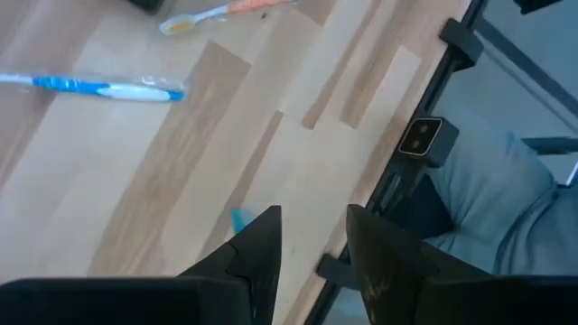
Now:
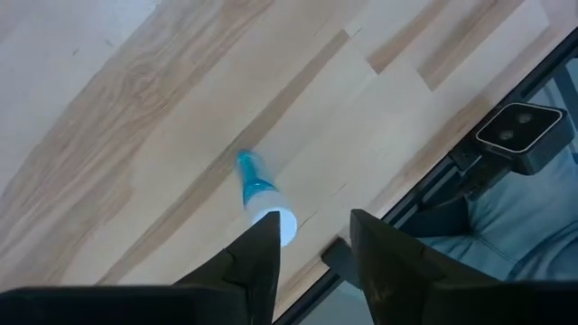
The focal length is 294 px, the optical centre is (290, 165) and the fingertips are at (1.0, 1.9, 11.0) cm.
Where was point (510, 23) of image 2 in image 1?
[393, 67]
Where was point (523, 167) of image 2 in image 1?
[434, 163]
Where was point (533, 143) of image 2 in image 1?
[429, 146]
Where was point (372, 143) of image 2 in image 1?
[324, 178]
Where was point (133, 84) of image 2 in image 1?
[150, 187]
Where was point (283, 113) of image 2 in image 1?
[254, 176]
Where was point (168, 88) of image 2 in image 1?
[173, 182]
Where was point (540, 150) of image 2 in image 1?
[438, 148]
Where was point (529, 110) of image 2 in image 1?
[425, 122]
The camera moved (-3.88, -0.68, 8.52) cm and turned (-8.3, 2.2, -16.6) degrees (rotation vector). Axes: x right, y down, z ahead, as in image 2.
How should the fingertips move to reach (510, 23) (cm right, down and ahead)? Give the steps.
Match in image 1: (393, 67)
Lens distortion: small
Without the rotation = (393, 67) rotated by (8.3, -2.2, 16.6) degrees = (416, 54)
Parallax in x = 416 - 510 = -94 px
Pixels from centre = 416 - 290 = 126 px
Depth = (focal length · move right - pixels from centre · move ahead) / parallax = (294 · (-3.88) - 126 · 8.52) / (-94) = (-1140.72 - 1073.52) / (-94) = -2214.24 / (-94) = 23.6 cm
Right of the camera ≈ 18.0 cm
Down from the camera ≈ -11.6 cm
Offset = (right, down, depth) - fingertips = (18.0, -11.6, 23.6) - (1.0, 1.9, 11.0) = (17.0, -13.5, 12.6) cm
Would closing now pinch that exact spot? no
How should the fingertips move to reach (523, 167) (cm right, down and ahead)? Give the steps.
Match in image 1: (434, 163)
Lens distortion: small
Without the rotation = (434, 163) rotated by (8.3, -2.2, 16.6) degrees = (421, 160)
Parallax in x = 421 - 523 = -102 px
Pixels from centre = 421 - 290 = 131 px
Depth = (focal length · move right - pixels from centre · move ahead) / parallax = (294 · (-3.88) - 131 · 8.52) / (-102) = (-1140.72 - 1116.12) / (-102) = -2256.84 / (-102) = 22.1 cm
Right of the camera ≈ 17.7 cm
Down from the camera ≈ 0.2 cm
Offset = (right, down, depth) - fingertips = (17.7, 0.2, 22.1) - (1.0, 1.9, 11.0) = (16.7, -1.7, 11.1) cm
Would closing now pinch that exact spot? no
